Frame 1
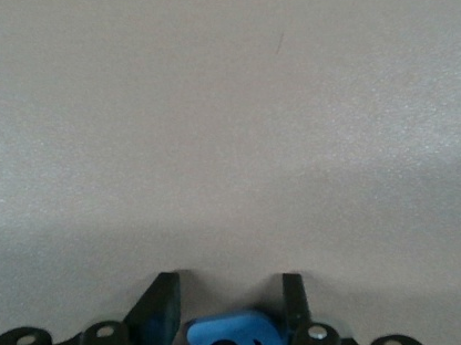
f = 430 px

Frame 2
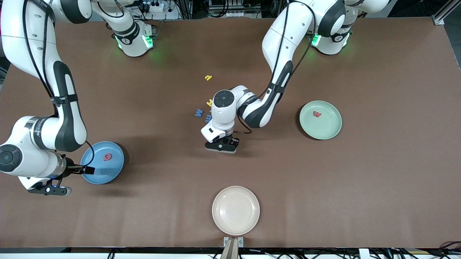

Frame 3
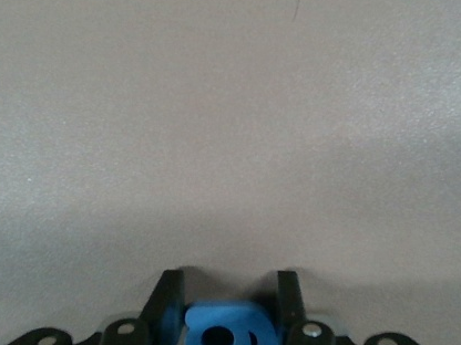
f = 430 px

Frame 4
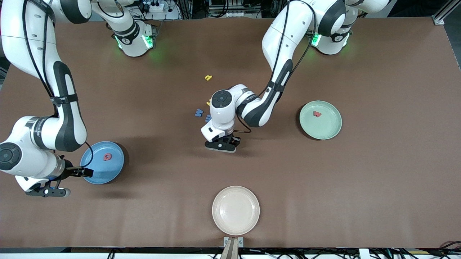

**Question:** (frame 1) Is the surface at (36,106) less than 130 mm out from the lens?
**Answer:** no

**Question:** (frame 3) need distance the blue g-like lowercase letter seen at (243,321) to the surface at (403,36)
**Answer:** roughly 116 mm

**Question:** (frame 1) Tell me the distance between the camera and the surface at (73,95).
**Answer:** roughly 164 mm

